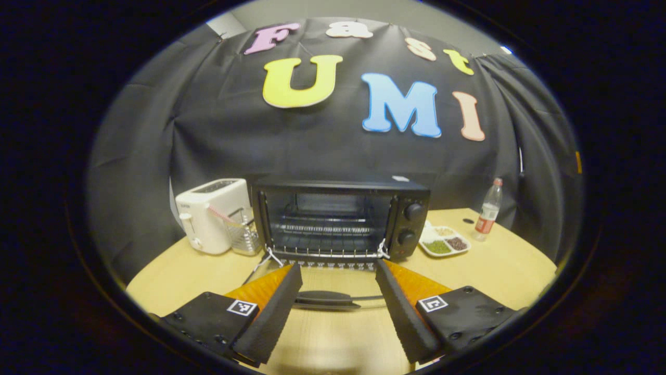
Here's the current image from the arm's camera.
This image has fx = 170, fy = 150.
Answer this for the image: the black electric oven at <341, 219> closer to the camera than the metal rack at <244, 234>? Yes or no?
no
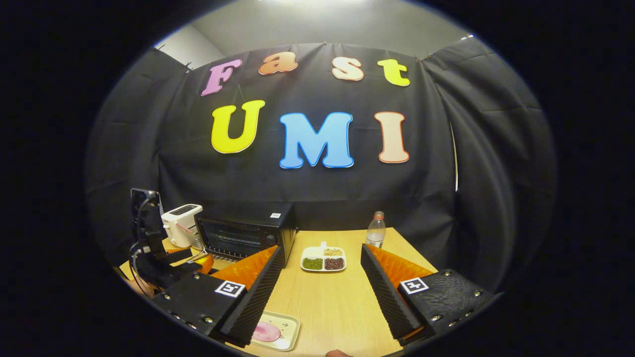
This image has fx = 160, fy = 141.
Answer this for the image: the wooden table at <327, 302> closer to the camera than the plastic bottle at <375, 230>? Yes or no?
yes
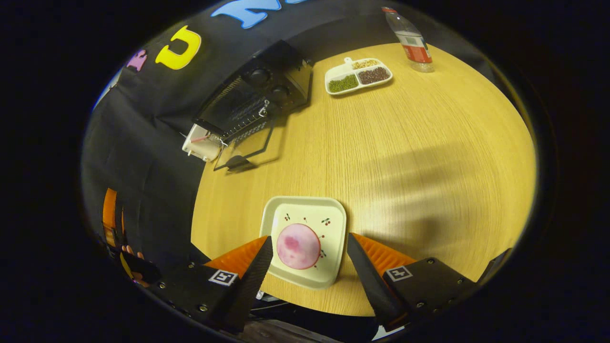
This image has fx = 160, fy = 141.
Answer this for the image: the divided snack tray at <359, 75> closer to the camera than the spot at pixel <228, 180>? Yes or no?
yes
